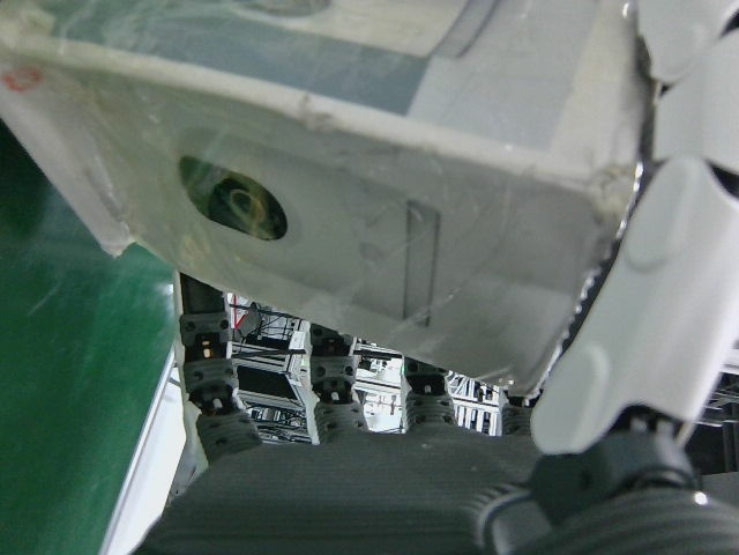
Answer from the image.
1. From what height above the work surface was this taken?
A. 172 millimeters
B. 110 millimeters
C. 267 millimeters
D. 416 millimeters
B. 110 millimeters
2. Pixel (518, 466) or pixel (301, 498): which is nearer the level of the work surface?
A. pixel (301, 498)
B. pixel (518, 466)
A. pixel (301, 498)
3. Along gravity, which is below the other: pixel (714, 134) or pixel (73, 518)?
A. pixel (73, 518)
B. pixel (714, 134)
A. pixel (73, 518)
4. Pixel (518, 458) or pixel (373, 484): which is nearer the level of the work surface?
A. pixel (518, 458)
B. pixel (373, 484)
B. pixel (373, 484)
